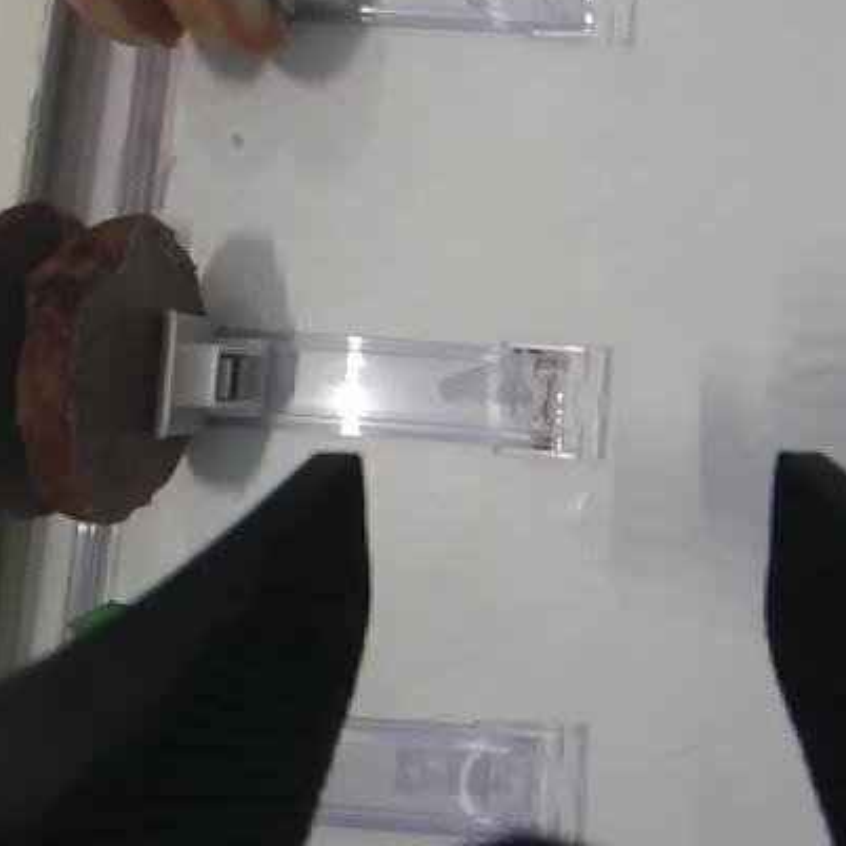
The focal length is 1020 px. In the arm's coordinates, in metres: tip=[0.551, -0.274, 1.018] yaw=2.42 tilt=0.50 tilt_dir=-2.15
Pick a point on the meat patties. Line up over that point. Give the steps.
Meat patties: at (49, 365)
Spot straight below the gripper: (614, 461)
Error right in the image ~ -0.142 m
Error up in the image ~ 0.027 m
Image right, in the arm's axes = (cos(yaw), sin(yaw)) = (cos(2.42), sin(2.42)) = (-0.751, 0.661)
Image up, in the arm's axes = (-sin(yaw), cos(yaw)) = (-0.661, -0.751)
Move = error right * image right + error up * image up = -0.142 * (-0.751, 0.661) + 0.027 * (-0.661, -0.751) = (0.089, -0.114) m
Target = tip + move = (0.551, -0.274) + (0.089, -0.114) = (0.640, -0.388) m
Length of the move = sqrt(0.089**2 + (-0.114)**2) = 0.145 m
Lined up before the move (within 0.02 m)? 0.145 >= 0.02, so no
